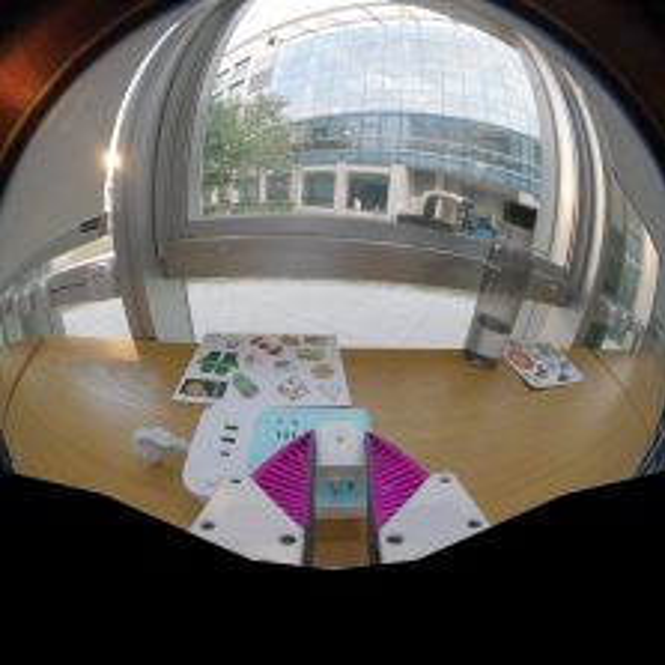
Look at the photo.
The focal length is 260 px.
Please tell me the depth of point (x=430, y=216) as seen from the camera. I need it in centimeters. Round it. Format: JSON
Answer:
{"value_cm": 40}
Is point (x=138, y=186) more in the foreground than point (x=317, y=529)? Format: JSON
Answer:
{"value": false}
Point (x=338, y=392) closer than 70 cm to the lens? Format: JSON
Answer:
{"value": true}
